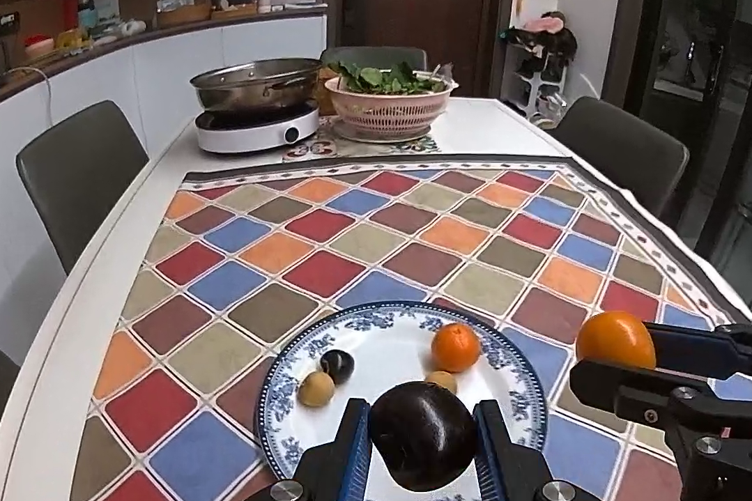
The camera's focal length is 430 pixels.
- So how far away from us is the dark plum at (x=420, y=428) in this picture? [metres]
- About 0.102 metres.
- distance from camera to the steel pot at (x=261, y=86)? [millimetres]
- About 619 millimetres.
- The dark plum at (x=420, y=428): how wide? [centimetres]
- About 2.5 centimetres.
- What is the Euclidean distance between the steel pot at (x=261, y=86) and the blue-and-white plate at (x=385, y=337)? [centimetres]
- About 52.5 centimetres.
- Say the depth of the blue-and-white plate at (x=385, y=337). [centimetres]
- About 37.1 centimetres.
